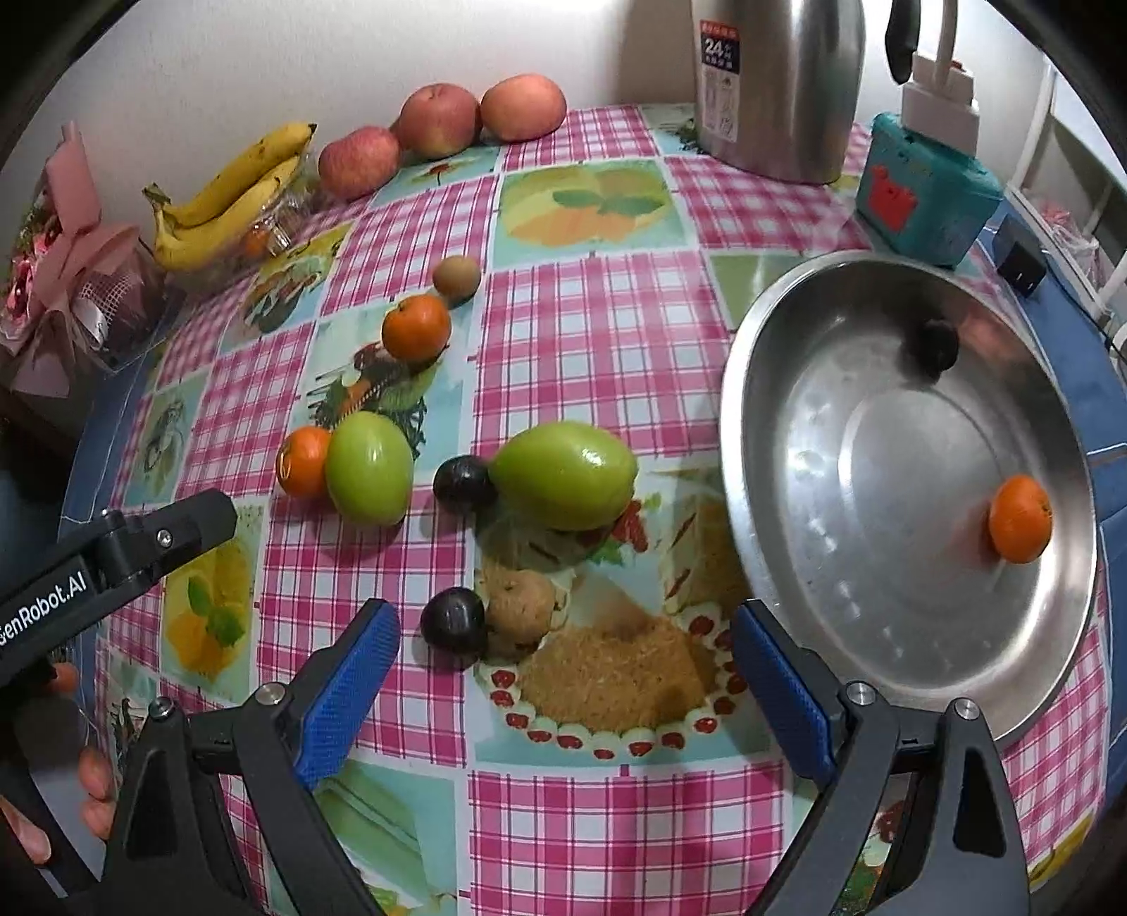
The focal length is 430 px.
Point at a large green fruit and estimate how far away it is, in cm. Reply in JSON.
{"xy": [569, 475], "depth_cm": 14.1}
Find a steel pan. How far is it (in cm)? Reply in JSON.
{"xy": [863, 468], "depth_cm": 15.4}
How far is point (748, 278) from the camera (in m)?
0.195
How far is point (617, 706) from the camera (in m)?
0.142
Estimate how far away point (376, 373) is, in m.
0.216
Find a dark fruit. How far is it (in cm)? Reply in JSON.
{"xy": [463, 487], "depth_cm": 16.1}
